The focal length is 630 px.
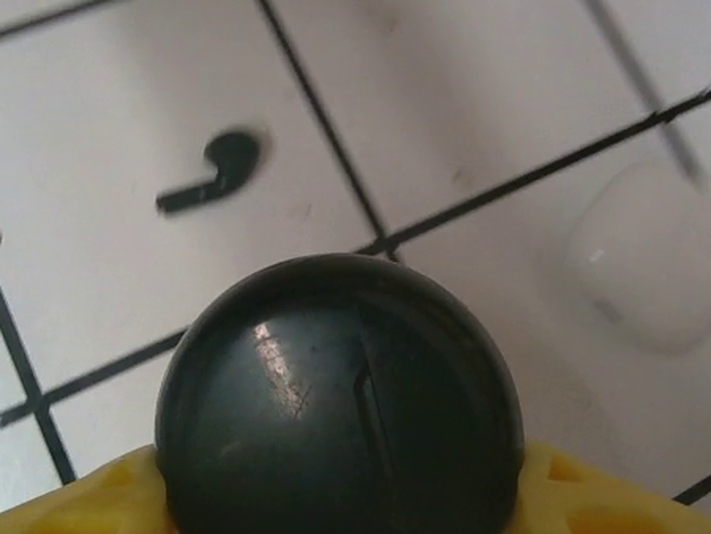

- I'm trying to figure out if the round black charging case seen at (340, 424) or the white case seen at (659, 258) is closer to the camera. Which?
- The round black charging case
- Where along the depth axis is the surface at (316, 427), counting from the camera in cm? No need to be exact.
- 7 centimetres
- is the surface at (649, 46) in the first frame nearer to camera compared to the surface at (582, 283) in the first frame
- No
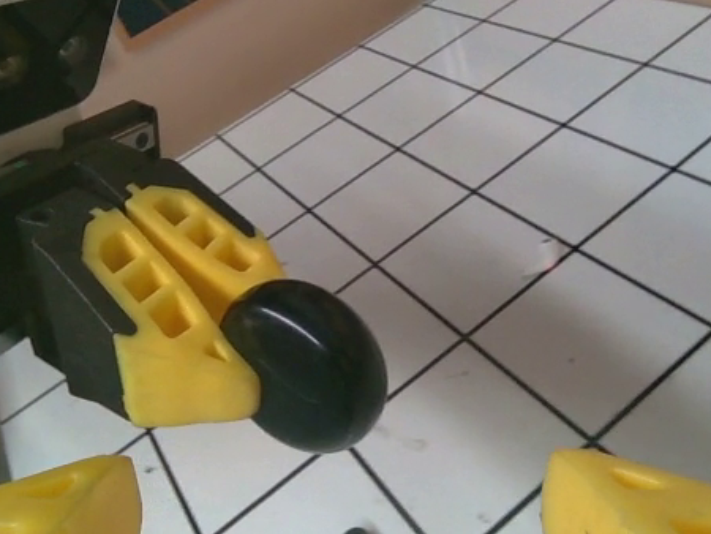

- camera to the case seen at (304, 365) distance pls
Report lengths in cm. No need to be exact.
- 15 centimetres
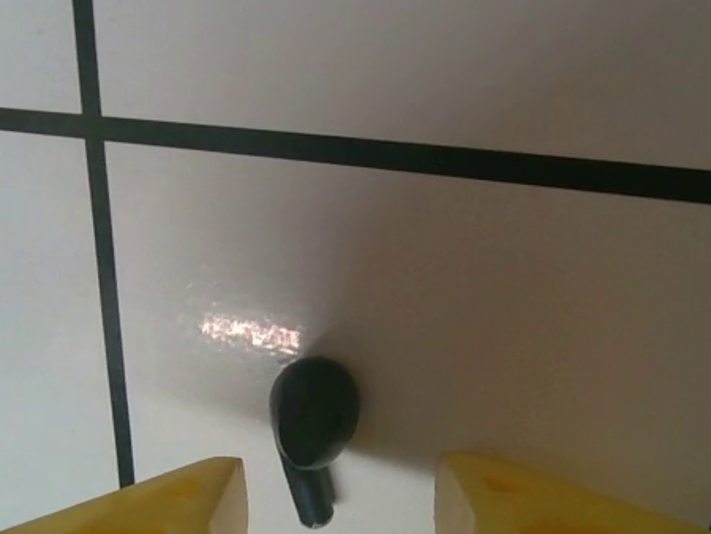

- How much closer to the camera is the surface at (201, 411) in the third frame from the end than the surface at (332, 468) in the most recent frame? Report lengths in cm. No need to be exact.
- 3 centimetres
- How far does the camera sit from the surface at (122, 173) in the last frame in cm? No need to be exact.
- 10 centimetres
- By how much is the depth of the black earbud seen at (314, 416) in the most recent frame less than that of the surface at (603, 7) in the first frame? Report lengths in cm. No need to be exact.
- 11 centimetres
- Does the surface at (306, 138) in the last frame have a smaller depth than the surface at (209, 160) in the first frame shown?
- Yes
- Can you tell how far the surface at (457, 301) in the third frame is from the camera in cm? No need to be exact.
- 9 centimetres
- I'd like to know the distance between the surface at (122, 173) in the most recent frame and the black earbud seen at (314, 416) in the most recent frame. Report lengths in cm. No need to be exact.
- 5 centimetres
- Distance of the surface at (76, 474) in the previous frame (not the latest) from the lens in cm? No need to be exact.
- 8 centimetres
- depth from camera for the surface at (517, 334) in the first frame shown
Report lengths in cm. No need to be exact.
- 18 centimetres
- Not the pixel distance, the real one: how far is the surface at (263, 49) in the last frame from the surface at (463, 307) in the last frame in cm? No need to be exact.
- 5 centimetres
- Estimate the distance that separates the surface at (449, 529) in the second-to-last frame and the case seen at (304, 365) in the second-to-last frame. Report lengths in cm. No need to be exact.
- 21 centimetres
